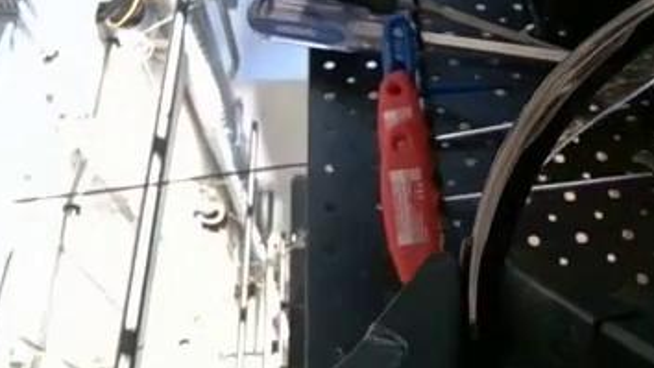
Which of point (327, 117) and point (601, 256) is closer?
point (601, 256)

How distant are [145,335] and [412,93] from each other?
3.60m

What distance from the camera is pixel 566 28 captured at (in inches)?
13.51

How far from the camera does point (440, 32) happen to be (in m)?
0.34

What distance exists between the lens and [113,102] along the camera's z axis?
3796mm

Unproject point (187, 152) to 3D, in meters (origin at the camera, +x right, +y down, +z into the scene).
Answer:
(-0.859, -0.201, 4.012)

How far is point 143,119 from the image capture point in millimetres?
3870

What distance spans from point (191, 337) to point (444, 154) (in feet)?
11.93

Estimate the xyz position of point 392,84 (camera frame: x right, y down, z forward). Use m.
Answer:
(0.035, -0.052, 0.313)

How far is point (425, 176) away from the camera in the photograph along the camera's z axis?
10.88 inches

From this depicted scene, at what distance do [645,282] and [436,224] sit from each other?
0.353 feet

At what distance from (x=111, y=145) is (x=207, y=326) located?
3.957 feet

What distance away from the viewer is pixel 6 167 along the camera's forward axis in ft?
9.86

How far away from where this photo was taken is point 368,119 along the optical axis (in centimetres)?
34.8

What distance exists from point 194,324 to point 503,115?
3648mm

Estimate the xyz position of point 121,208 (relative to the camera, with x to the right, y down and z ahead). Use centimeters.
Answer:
(-116.5, 13.7, 372.8)

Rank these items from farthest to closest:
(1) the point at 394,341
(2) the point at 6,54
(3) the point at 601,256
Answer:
(2) the point at 6,54, (3) the point at 601,256, (1) the point at 394,341

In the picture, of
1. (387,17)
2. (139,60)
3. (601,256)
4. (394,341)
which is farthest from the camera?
(139,60)

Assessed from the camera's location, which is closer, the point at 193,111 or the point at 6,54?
the point at 6,54

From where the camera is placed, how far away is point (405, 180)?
277mm

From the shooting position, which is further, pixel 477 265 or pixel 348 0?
pixel 348 0

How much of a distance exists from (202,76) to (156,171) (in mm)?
698

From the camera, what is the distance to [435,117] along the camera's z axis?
1.018 feet
